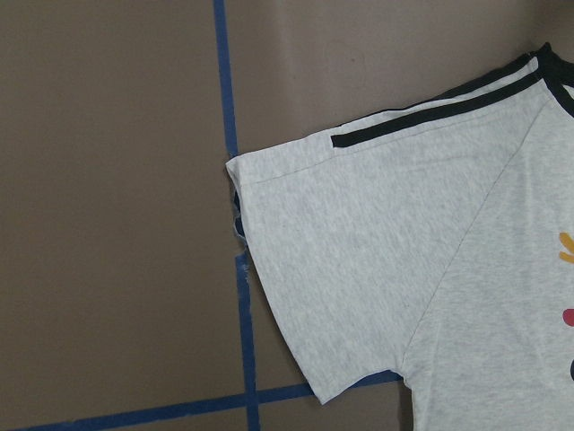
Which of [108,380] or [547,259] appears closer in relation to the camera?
[108,380]

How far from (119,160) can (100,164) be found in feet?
0.05

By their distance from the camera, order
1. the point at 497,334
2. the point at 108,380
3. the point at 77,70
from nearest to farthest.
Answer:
the point at 108,380 < the point at 77,70 < the point at 497,334

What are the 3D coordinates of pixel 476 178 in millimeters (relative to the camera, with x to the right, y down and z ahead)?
(179, -38, 395)

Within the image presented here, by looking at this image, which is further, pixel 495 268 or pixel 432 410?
pixel 495 268

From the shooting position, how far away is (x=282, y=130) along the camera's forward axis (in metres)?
0.37

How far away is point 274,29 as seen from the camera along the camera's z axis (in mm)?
386

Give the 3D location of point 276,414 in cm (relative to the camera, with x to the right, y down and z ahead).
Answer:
(-0.9, 15.7, 33.4)

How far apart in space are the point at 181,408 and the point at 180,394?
1.0 centimetres

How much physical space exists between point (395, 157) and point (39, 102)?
310mm

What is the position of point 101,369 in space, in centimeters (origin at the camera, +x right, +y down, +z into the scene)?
(-14.2, 11.6, 31.8)

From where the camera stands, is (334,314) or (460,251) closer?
(334,314)

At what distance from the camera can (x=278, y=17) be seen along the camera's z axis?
0.39m

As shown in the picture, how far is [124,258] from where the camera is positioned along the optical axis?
33.3 cm

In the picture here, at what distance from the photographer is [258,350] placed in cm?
34.0

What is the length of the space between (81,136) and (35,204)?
65mm

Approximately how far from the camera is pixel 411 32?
0.41 meters

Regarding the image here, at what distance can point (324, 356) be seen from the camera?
0.35m

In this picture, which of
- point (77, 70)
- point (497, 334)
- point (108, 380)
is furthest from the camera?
point (497, 334)

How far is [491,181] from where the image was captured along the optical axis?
39.7 cm

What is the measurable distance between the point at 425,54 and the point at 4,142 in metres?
0.38

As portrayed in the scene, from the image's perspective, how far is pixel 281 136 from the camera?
0.37 meters

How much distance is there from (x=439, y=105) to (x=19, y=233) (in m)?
0.38
